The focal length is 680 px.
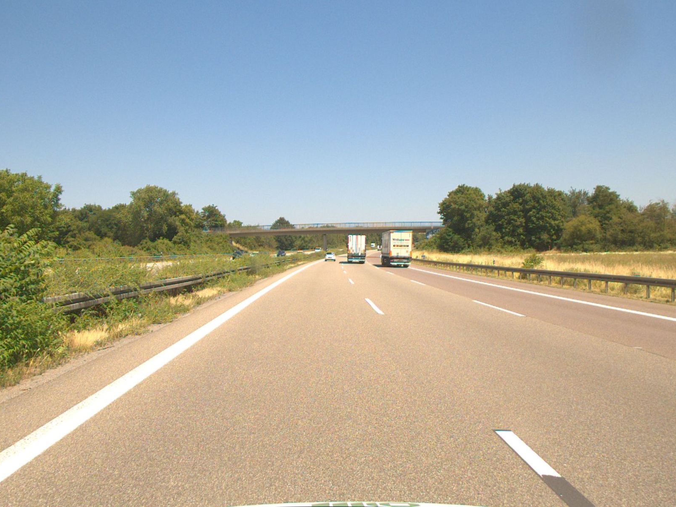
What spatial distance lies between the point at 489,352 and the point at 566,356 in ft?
3.90

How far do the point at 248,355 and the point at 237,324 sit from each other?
4.57 m

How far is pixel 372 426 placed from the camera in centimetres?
617

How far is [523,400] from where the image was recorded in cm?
747

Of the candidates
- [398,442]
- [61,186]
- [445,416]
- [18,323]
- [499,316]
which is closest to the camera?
[398,442]

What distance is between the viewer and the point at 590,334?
1388 centimetres

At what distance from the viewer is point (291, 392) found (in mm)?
7550

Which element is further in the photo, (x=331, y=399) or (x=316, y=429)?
(x=331, y=399)

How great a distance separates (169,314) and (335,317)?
13.0 ft

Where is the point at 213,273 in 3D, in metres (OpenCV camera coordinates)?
(-4.96, 0.78, 27.01)

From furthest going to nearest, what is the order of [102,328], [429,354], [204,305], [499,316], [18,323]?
1. [204,305]
2. [499,316]
3. [102,328]
4. [429,354]
5. [18,323]

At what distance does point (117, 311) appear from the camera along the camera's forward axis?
13492 mm

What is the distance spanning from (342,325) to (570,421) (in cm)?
855

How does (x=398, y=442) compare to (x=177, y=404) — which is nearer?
(x=398, y=442)

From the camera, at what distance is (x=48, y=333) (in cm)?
996

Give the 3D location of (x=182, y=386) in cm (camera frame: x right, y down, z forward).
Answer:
(-179, 146, 784)

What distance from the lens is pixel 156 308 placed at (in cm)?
1643

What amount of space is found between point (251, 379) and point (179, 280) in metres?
14.5

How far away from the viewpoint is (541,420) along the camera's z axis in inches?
256

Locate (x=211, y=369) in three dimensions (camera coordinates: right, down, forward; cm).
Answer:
(-169, 146, 907)

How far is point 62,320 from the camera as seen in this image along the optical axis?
10456 mm

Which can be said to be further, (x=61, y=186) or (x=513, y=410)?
(x=61, y=186)

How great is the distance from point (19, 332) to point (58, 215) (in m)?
59.9
